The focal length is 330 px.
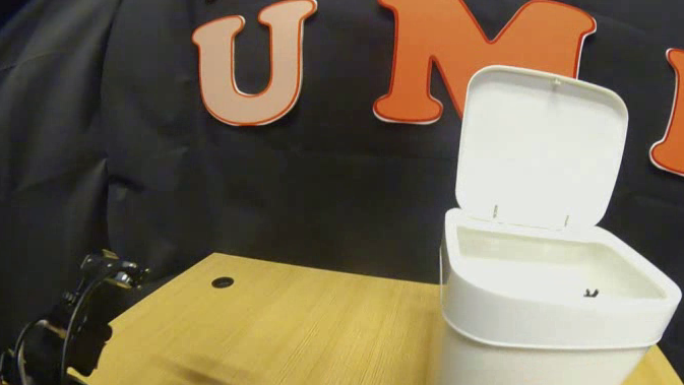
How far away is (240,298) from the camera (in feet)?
2.100

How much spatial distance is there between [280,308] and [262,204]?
253mm

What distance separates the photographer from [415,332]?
1.712 ft

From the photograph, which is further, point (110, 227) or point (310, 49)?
point (110, 227)

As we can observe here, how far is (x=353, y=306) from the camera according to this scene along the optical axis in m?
0.611

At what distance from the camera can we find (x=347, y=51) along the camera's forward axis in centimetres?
51.0

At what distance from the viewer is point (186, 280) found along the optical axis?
2.337ft

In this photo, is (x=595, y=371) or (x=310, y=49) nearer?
(x=595, y=371)

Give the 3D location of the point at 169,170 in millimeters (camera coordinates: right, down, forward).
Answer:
(-423, -82, 720)

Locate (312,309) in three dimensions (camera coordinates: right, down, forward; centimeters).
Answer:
(-6.3, 25.7, 60.0)

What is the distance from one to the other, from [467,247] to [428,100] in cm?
28.7

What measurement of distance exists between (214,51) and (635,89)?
2.551 feet

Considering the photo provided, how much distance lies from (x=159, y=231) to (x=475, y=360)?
31.87 inches

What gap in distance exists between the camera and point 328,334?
523mm

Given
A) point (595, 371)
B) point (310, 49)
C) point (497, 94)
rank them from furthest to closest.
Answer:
point (310, 49)
point (497, 94)
point (595, 371)

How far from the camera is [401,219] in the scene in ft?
1.956

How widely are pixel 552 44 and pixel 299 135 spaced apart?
474mm

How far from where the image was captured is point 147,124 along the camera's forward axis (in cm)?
67.3

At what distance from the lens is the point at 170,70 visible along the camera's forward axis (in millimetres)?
627

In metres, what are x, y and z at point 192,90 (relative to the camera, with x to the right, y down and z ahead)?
(-0.340, -0.276, 0.652)

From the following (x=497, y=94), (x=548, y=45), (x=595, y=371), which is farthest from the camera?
(x=548, y=45)

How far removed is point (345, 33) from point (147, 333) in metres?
0.720
